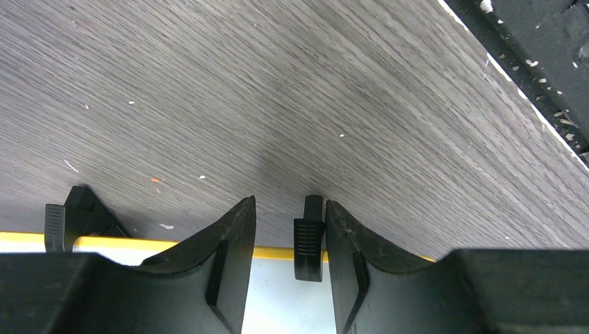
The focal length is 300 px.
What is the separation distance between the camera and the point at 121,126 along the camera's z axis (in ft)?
0.465

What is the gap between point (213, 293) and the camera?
2.83 inches

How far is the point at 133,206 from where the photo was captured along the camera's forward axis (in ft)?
0.616

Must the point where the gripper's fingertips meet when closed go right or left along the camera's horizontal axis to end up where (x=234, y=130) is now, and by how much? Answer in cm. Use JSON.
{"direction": "left", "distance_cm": 2.4}

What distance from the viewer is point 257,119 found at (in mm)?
129

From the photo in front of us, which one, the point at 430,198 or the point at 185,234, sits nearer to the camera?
the point at 430,198

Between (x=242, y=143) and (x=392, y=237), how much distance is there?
0.104 metres

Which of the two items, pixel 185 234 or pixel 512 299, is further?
pixel 185 234

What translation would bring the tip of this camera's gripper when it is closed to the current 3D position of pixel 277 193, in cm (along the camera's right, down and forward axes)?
(-0.7, -0.4, 1.3)

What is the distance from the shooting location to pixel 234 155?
0.479 ft

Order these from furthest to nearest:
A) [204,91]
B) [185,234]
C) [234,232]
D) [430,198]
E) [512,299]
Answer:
[185,234], [430,198], [204,91], [234,232], [512,299]

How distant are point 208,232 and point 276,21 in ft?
0.241

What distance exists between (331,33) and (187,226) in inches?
5.96

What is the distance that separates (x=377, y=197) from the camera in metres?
0.154

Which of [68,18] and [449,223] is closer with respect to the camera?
[68,18]

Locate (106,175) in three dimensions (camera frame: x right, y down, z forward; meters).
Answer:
(-0.107, 0.004, 0.170)

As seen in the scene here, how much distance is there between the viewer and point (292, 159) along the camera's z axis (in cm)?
14.3

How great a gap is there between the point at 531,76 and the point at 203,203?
0.162 meters

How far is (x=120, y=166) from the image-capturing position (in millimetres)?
162

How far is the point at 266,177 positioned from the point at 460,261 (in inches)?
4.89

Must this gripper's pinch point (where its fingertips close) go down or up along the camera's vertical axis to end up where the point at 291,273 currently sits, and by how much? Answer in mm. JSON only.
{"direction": "down", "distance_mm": 37}

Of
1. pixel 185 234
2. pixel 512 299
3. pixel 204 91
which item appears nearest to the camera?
pixel 512 299

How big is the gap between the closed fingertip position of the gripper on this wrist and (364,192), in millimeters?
39

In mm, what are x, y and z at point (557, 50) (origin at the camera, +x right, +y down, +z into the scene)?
(84, -38, 95)

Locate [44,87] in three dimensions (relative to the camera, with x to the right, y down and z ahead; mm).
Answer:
(-111, -36, 131)

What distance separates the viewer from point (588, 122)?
11.2cm

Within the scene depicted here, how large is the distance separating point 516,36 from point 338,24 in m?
0.056
